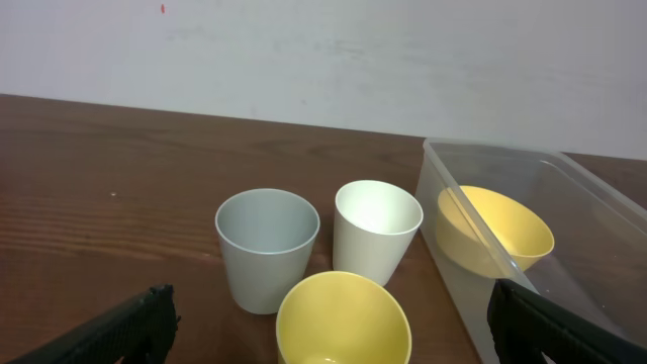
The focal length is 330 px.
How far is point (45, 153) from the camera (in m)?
0.425
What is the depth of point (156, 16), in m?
0.497
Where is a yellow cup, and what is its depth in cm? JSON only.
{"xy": [342, 325], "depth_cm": 22.7}
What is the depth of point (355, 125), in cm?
60.8
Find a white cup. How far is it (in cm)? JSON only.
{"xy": [378, 210], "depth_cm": 32.1}
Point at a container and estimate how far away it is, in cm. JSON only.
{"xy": [589, 276], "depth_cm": 34.4}
